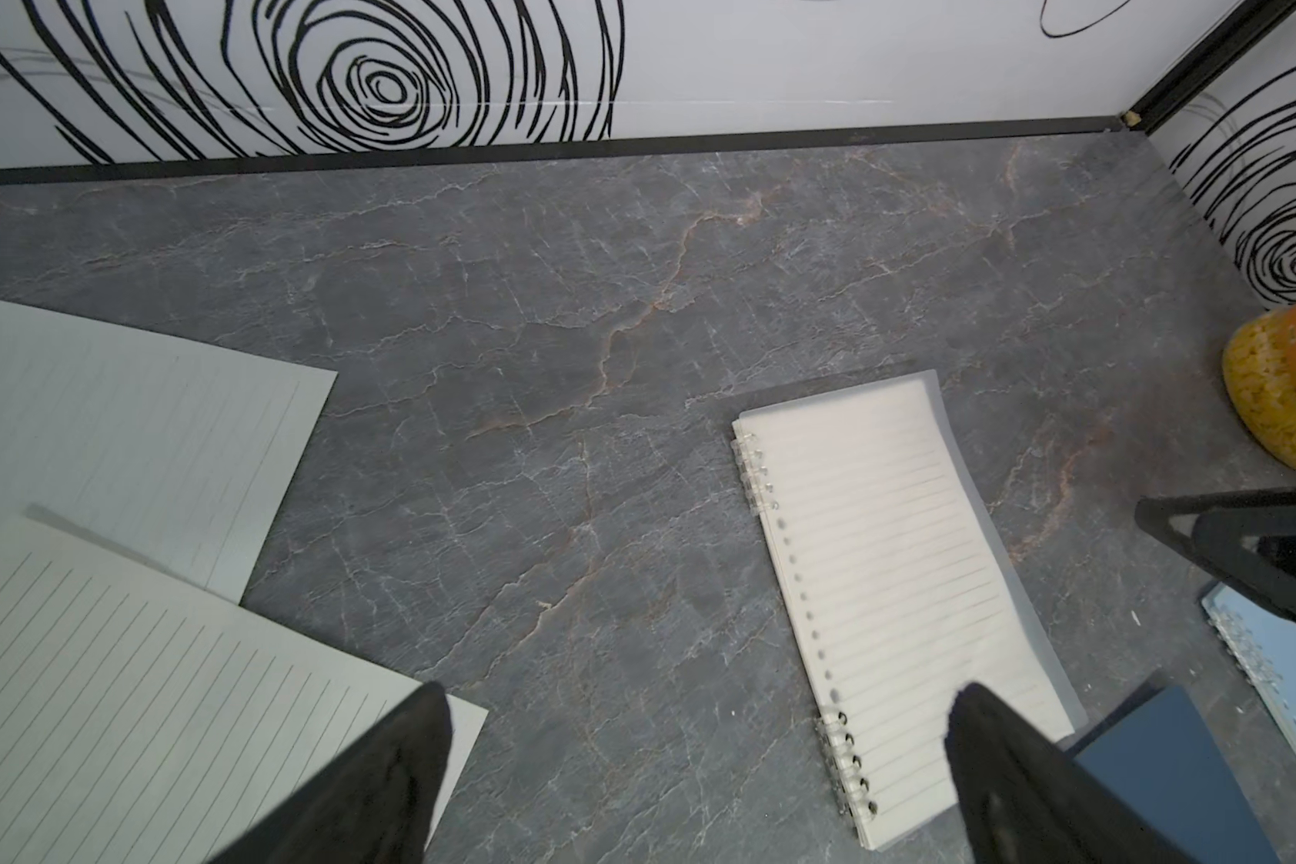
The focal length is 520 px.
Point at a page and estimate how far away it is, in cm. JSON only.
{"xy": [147, 432], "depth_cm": 23.9}
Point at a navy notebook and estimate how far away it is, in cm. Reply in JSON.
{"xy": [1157, 759], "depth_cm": 30.0}
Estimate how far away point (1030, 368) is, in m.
0.394
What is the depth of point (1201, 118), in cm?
56.1
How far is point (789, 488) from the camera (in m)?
0.304
